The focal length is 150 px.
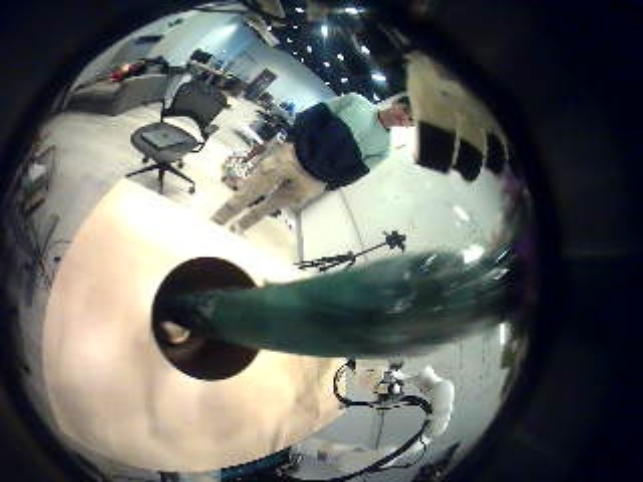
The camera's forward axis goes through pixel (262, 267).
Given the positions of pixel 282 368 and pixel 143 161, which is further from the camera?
pixel 143 161

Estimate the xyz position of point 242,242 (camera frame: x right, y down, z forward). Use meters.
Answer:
(-0.080, -0.096, 0.562)

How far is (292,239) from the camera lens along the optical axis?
7.019ft

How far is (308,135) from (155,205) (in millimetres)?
783

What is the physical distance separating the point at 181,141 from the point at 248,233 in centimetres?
107.9

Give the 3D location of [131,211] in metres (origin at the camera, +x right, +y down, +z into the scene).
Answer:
(-0.375, -0.158, 0.326)

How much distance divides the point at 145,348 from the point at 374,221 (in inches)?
70.75

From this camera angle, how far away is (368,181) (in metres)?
1.451

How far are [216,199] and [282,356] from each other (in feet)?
5.521

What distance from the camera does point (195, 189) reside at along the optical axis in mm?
1449

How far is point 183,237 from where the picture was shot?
40.9cm

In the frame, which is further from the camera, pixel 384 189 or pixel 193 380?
pixel 384 189

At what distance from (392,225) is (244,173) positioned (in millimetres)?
1875

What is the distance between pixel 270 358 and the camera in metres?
0.408

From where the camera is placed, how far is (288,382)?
1.354 ft

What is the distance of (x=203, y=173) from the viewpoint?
1.617 meters

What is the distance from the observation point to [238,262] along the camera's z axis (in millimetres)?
515

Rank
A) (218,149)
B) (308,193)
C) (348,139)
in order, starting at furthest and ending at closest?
(218,149) → (308,193) → (348,139)

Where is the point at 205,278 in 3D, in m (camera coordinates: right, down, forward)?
(-0.073, 0.014, 0.185)

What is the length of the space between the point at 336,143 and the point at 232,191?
1517mm

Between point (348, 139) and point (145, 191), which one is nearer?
point (145, 191)

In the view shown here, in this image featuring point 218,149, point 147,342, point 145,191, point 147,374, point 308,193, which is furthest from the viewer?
point 218,149

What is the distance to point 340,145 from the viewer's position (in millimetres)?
583
